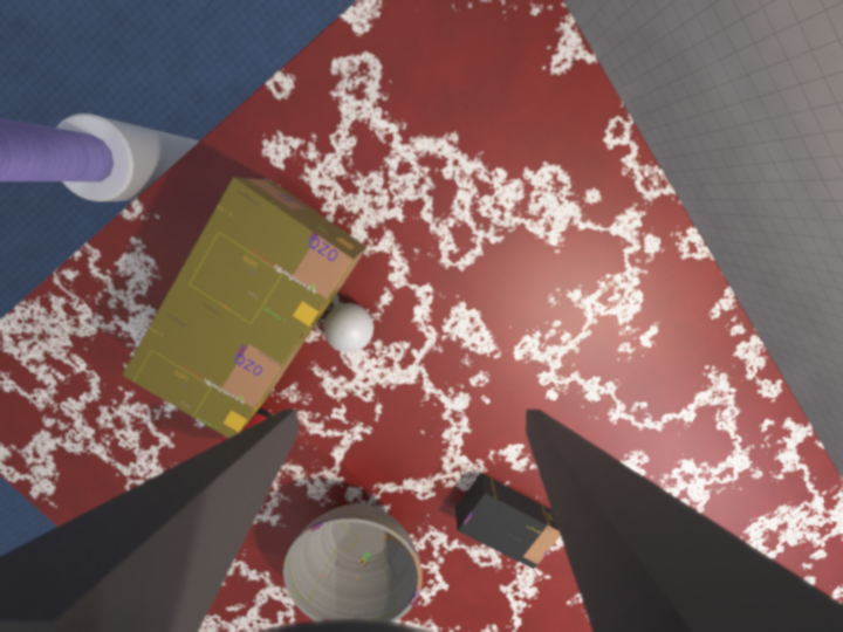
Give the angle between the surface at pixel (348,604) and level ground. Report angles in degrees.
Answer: about 67°
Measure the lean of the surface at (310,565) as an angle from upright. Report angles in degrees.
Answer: about 30°
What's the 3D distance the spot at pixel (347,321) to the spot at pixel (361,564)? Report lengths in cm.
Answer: about 37 centimeters
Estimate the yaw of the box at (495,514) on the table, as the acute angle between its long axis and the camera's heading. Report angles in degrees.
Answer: about 62°
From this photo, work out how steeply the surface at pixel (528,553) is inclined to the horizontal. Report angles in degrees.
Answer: about 0°
